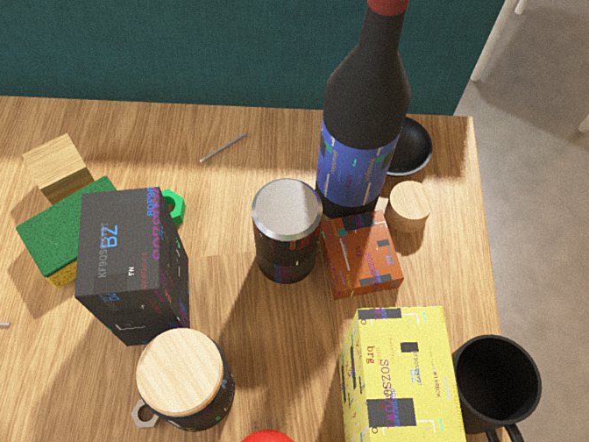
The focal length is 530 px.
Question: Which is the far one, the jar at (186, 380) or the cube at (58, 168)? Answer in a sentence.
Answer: I think the cube.

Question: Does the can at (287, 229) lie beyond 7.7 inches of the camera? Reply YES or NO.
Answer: YES

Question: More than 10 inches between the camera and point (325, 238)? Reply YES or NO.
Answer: YES

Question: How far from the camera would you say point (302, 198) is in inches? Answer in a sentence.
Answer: Point (302, 198) sits about 19.5 inches away.

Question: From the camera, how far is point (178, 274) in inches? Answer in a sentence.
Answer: The camera is 20.3 inches from point (178, 274).

